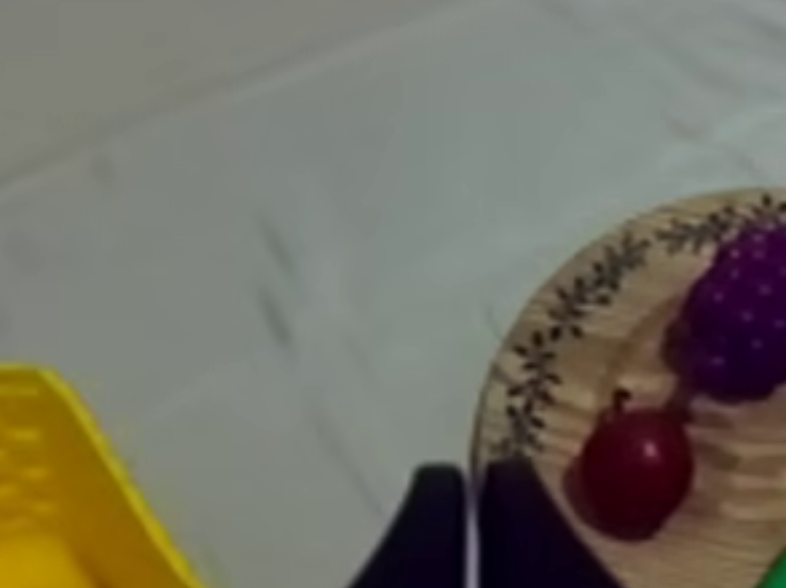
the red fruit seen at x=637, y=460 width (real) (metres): 0.049
